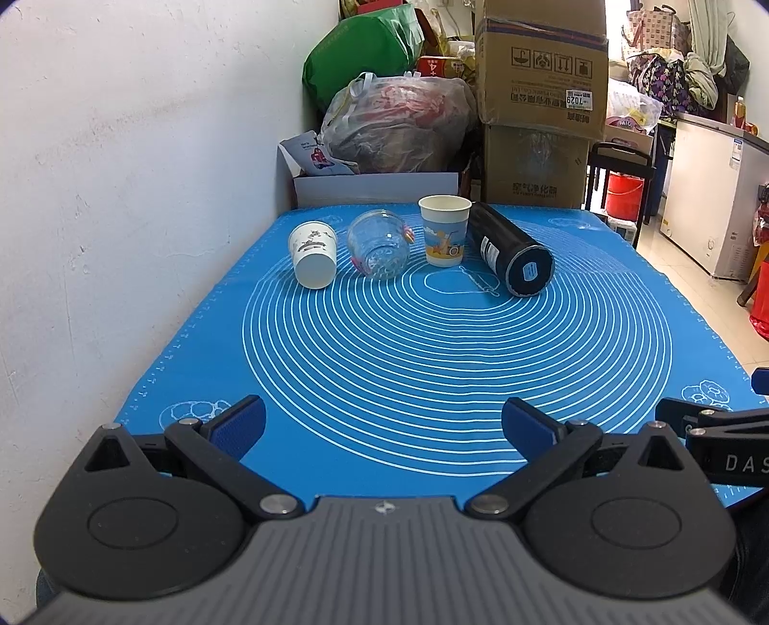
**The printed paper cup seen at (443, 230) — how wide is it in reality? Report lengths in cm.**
I'd say 5.5 cm.

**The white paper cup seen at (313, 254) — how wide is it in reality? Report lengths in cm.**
I'd say 5.7 cm.

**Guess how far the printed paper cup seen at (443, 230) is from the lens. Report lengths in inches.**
Estimated at 17.4 in.

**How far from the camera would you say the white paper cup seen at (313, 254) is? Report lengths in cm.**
It's about 41.2 cm away.

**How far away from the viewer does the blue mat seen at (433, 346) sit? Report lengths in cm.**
34.0 cm from the camera.

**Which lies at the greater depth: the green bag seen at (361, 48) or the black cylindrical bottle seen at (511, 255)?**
The farther one is the green bag.

